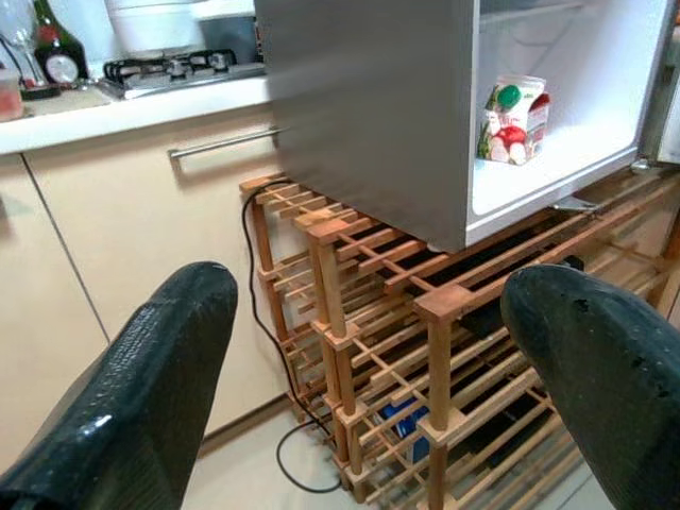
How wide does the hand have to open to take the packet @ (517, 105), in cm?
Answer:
roughly 9.9 cm
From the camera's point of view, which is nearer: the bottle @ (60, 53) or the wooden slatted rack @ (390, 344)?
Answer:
the wooden slatted rack
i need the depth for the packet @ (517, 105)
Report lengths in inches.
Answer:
Around 25.2 in.
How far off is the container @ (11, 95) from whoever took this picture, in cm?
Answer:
61.7 cm or so.
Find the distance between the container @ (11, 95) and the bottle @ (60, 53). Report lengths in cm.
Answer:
Around 31.8 cm.
